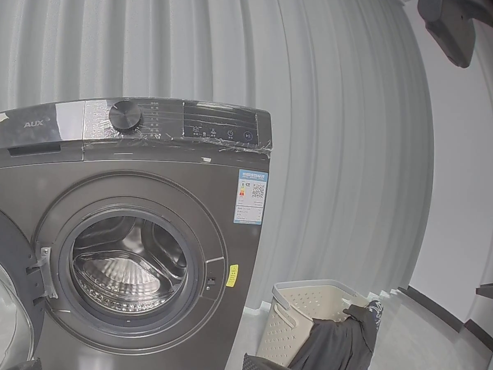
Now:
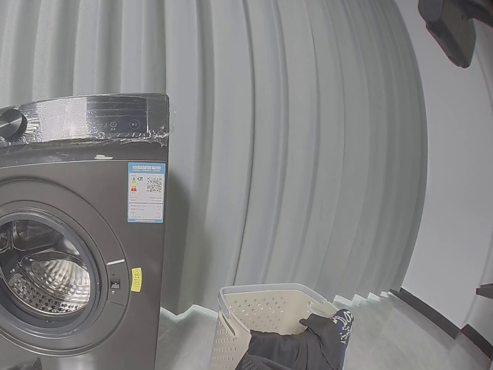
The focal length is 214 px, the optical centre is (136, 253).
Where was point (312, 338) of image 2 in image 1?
[355, 324]
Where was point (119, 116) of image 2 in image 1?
[235, 126]
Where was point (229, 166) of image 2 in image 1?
hidden
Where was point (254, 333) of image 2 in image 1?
[316, 320]
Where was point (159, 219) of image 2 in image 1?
[258, 221]
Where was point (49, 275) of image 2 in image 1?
[105, 274]
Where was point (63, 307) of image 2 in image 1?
[135, 305]
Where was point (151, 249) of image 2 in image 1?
[248, 248]
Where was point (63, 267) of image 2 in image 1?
[117, 266]
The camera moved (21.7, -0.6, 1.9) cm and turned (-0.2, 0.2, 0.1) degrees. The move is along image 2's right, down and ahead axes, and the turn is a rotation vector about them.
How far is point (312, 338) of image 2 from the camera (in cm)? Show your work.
In image 1: (355, 324)
Lens distortion: too large to triangulate
Depth by eye ≈ 44.5 cm
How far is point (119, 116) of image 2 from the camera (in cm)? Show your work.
In image 1: (235, 126)
Lens distortion: too large to triangulate
Depth by eye ≈ 33.6 cm
